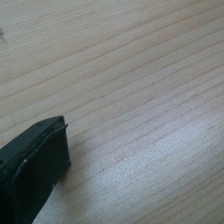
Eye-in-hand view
[request] What is the depth value of pixel 29,10? Round it.
[reply] 0.16 m
[request] What's the distance to pixel 48,69 from the camera position? Round it.
[reply] 0.14 m
[request] Check the photo: how much farther is pixel 131,12 than pixel 113,131? Round it.
[reply] 0.04 m
[request] If you measured straight from pixel 29,10 to pixel 48,69 with a ruler, what would you get? Round it.
[reply] 0.06 m
[request] How far is pixel 216,195 from me, looking through this camera? Round it.
[reply] 0.09 m
[request] Tell me the distance between the camera and pixel 180,115. Round it.
[reply] 0.11 m
